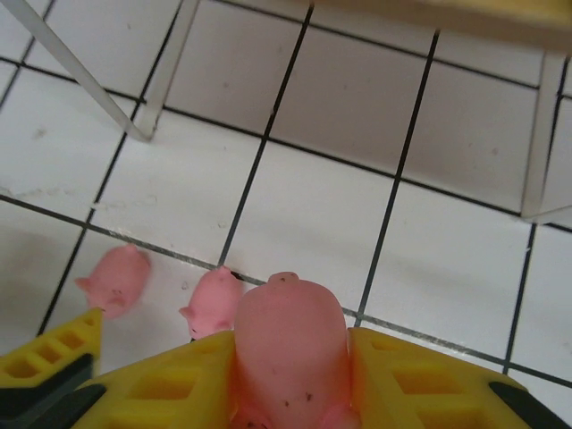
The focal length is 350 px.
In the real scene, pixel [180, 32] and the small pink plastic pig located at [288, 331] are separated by 27.0 cm, point to point.
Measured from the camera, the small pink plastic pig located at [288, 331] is 8.0 cm away.
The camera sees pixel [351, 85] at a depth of 26.6 cm.
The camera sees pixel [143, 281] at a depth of 22.9 cm.
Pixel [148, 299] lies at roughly 23.8 cm from the camera.
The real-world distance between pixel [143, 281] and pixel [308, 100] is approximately 17.3 cm.
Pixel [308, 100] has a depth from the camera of 26.4 cm.
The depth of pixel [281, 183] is 25.2 cm.
